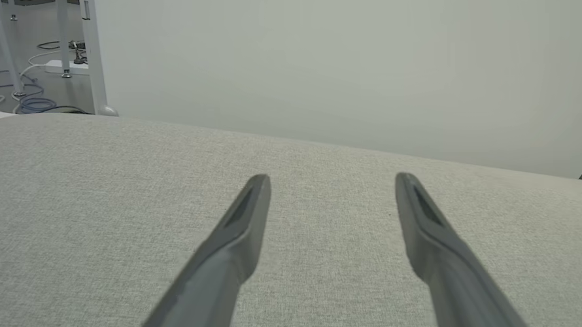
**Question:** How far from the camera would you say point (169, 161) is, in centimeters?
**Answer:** 36.6 centimeters

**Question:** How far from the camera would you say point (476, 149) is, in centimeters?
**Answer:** 70.8 centimeters

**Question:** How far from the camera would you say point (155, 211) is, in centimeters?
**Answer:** 29.5 centimeters

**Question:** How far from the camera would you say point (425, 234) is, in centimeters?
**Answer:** 7.7 centimeters

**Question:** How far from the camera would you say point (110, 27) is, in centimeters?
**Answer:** 64.2 centimeters

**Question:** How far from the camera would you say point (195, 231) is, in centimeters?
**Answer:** 27.9 centimeters

